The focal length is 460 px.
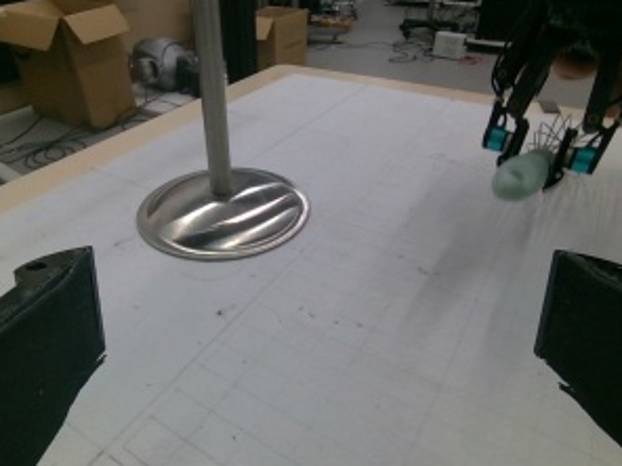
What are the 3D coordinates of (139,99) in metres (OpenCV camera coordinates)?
(-0.897, -0.698, 2.314)

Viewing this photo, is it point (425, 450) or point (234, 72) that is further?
point (234, 72)

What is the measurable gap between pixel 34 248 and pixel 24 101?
2.35 metres

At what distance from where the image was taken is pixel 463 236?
0.37m

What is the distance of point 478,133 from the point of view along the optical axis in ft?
1.79

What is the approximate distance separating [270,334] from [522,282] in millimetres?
181

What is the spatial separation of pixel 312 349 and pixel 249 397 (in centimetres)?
4.9

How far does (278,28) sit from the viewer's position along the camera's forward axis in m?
2.35

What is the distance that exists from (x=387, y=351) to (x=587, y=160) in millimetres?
170

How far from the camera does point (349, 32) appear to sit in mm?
3702

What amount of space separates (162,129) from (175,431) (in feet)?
1.36

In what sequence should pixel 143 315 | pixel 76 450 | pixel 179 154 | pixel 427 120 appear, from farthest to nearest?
1. pixel 427 120
2. pixel 179 154
3. pixel 143 315
4. pixel 76 450

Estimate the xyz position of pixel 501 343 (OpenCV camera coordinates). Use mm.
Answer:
(113, 66, 280)

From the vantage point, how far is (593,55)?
0.30 metres

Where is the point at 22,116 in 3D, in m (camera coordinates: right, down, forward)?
(-1.471, -0.595, 2.193)

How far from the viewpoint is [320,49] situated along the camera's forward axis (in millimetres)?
3287

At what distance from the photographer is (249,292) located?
307 millimetres

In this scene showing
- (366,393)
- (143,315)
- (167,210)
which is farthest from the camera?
(167,210)

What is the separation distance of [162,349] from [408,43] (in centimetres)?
360.3

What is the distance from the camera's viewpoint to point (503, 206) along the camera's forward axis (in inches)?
16.20

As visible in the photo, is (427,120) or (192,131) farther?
(427,120)

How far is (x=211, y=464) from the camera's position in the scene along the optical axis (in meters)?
0.21

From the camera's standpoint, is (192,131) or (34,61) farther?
(34,61)
